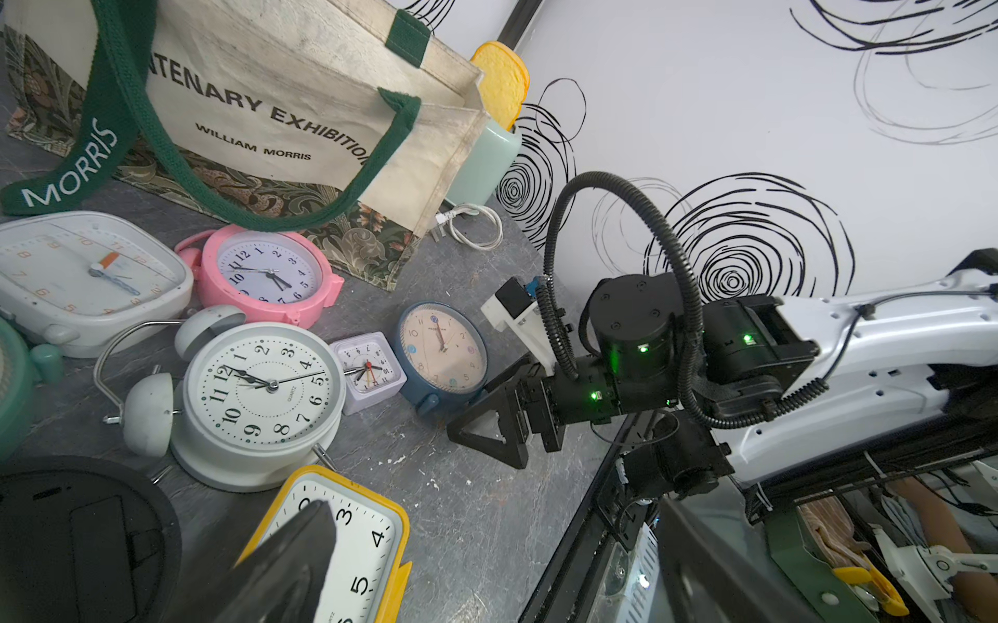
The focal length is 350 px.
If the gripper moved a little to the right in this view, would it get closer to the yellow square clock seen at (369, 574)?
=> no
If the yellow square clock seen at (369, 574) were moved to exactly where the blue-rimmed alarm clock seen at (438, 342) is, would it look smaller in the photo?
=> yes
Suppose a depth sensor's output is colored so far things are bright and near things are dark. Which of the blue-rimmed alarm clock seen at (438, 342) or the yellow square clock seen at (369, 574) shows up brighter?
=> the blue-rimmed alarm clock
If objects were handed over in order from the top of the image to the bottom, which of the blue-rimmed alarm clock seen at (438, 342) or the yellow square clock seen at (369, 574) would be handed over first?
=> the blue-rimmed alarm clock
